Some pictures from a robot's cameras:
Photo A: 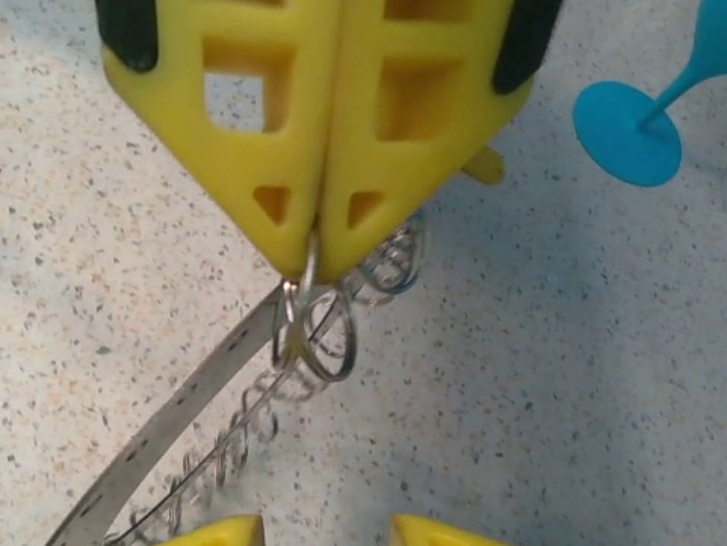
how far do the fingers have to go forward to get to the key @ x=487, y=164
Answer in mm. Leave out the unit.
256

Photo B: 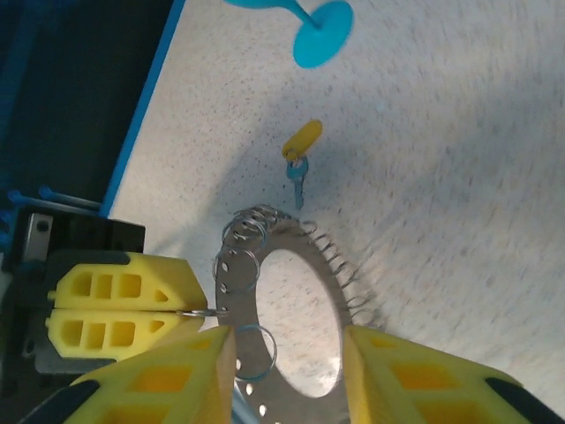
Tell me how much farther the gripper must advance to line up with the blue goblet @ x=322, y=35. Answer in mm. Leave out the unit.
329

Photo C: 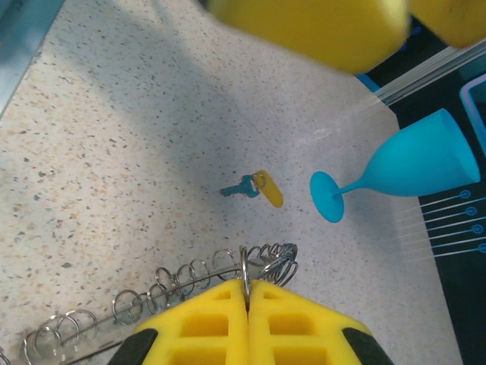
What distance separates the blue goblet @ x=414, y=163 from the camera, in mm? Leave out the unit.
298

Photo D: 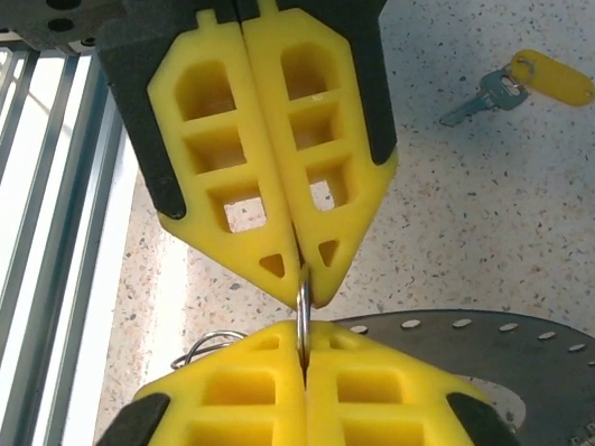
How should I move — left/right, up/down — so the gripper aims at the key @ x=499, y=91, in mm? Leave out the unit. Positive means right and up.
(113, 7)

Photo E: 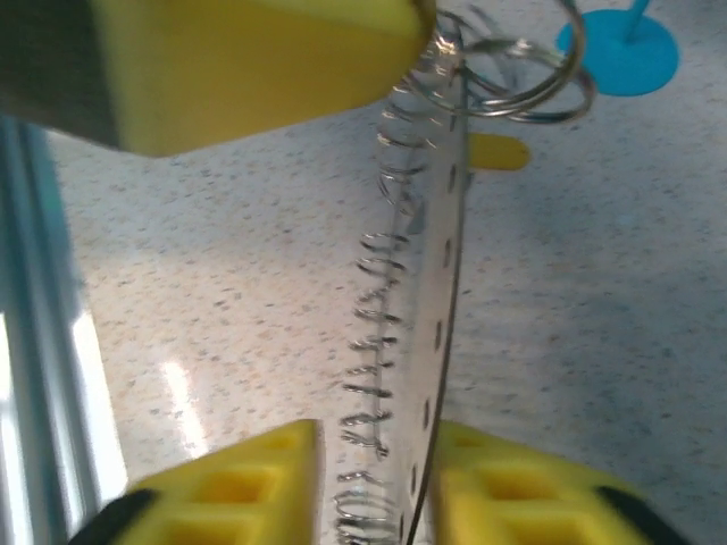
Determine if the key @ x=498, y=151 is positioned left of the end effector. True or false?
false

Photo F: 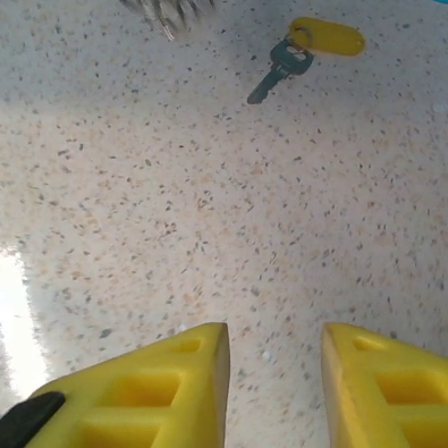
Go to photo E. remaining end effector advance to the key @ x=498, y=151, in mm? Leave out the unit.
196

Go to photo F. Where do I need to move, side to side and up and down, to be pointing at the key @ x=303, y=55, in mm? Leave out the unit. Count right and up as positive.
(19, 20)

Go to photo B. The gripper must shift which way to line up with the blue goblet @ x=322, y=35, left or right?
right

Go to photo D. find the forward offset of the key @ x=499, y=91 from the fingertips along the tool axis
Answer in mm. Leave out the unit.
181

